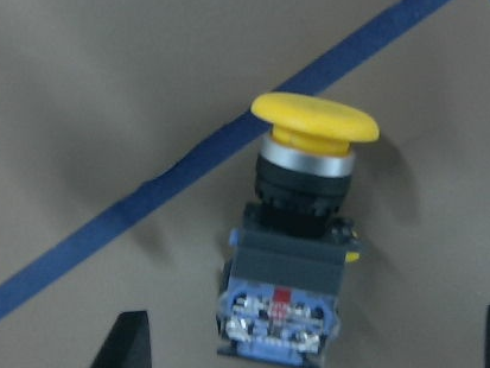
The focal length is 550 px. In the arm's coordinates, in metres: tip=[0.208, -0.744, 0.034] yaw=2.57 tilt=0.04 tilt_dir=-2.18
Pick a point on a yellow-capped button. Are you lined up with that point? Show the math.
Yellow-capped button: at (316, 126)
Where the gripper would land: (311, 310)
Gap right in the image ≈ 0.001 m
Gap up in the image ≈ 0.057 m
Image right, in the arm's axes = (cos(yaw), sin(yaw)) = (cos(2.57), sin(2.57)) = (-0.841, 0.541)
Image up, in the arm's axes = (-sin(yaw), cos(yaw)) = (-0.541, -0.841)
Move = gap right × image right + gap up × image up = 0.001 × (-0.841, 0.541) + 0.057 × (-0.541, -0.841) = (-0.032, -0.047) m
Goal = tip + move = (0.208, -0.744) + (-0.032, -0.047) = (0.176, -0.791) m
Length of the move = √((-0.032)² + (-0.047)²) = 0.057 m
Lined up (within 0.02 m)? 0.057 ≥ 0.02, so no
